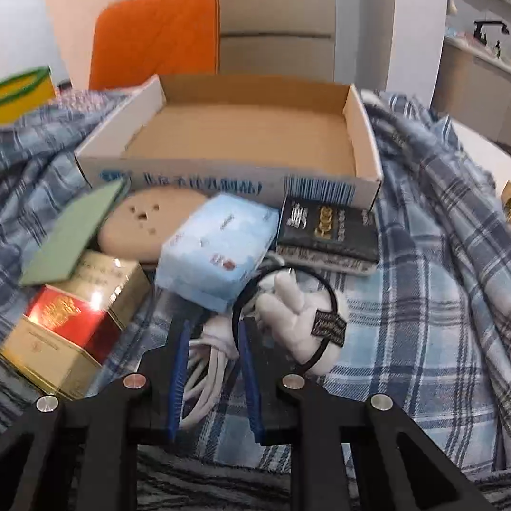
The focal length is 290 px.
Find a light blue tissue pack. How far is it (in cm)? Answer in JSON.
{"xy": [212, 256], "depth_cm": 14.0}
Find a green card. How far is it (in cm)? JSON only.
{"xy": [80, 222], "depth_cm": 19.3}
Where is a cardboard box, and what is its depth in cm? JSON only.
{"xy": [261, 138], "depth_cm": 27.3}
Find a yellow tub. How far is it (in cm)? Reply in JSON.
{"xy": [22, 93], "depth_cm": 32.9}
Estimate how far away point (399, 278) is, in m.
0.16
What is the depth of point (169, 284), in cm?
14.4
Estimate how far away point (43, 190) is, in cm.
24.3
